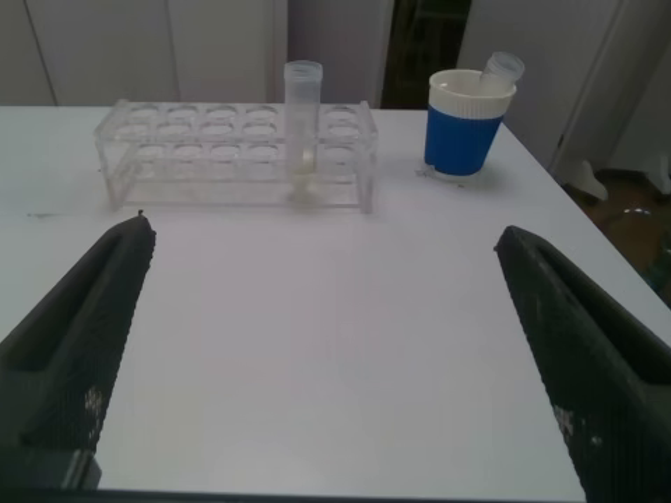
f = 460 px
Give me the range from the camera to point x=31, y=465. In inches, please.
That's 2.2 inches.
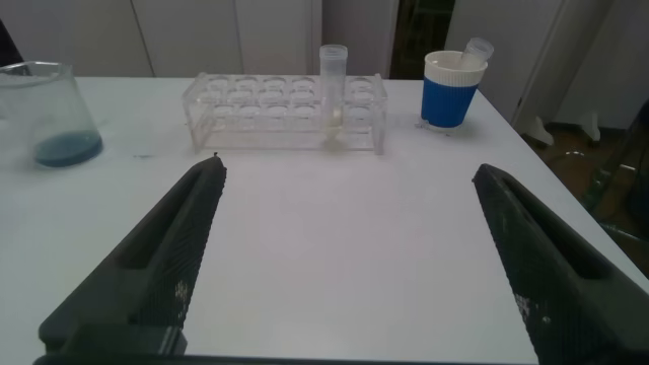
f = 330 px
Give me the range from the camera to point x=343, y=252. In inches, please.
That's 11.5 inches.
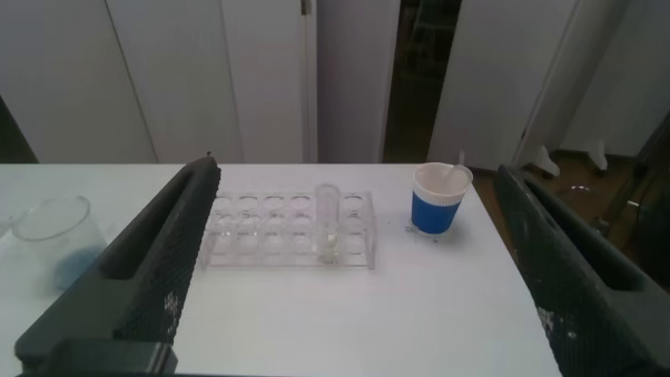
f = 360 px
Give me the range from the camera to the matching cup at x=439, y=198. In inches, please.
That's 19.1 inches.
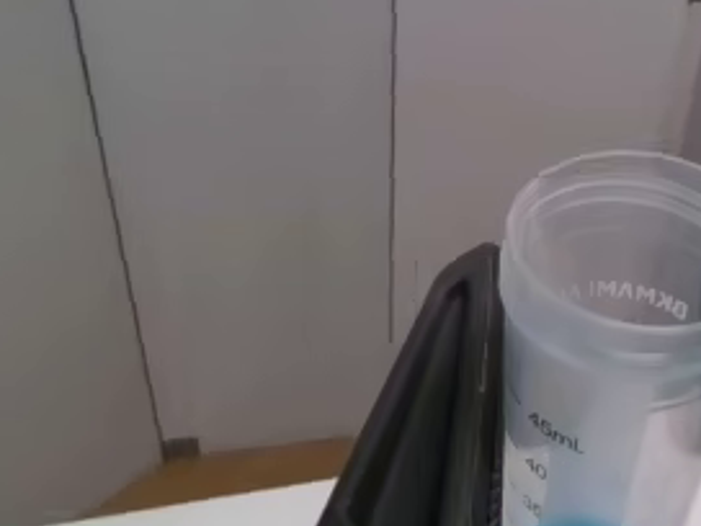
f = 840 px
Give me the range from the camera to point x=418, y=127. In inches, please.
That's 48.9 inches.
